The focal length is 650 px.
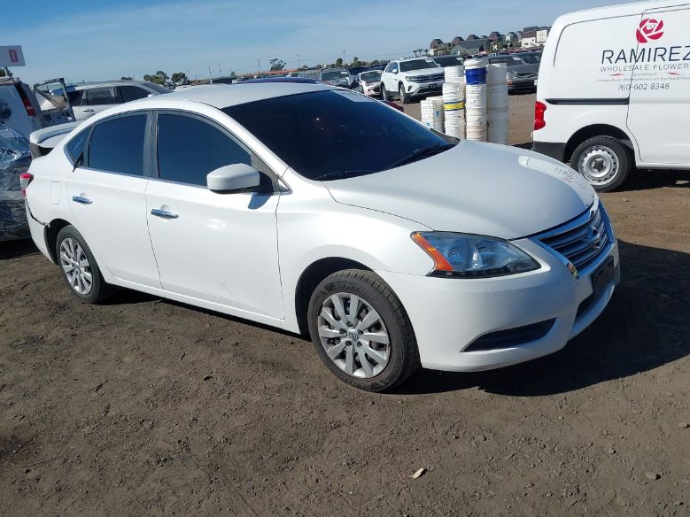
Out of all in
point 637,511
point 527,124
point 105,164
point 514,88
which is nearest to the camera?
point 637,511

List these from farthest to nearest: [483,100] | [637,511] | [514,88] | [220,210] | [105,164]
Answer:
[514,88] > [483,100] > [105,164] > [220,210] > [637,511]

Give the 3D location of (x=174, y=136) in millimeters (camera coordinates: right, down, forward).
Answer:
(-1169, -837, 4453)

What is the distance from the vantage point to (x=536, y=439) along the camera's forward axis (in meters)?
3.10

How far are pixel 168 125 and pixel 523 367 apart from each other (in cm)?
285

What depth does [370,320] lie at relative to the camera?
11.4 feet

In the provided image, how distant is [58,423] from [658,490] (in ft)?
10.4

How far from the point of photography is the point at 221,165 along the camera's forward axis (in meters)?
4.14

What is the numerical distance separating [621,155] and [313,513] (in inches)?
240

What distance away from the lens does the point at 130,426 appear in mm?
3641

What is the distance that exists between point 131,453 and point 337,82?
85.0 ft

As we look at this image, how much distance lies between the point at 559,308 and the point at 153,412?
235cm

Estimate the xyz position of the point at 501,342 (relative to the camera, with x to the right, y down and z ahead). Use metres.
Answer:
(0.80, 0.43, 3.29)

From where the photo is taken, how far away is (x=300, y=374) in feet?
13.1

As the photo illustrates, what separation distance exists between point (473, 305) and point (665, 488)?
1.12 m

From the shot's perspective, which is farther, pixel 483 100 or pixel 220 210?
pixel 483 100

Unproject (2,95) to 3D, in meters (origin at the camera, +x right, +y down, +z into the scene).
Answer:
(-6.05, -2.88, 11.44)

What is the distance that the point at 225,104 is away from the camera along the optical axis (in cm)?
432

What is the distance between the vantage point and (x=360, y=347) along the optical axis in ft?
11.8

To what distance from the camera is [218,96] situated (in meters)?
4.55

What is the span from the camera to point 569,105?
7.55 m

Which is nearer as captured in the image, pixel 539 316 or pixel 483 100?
pixel 539 316
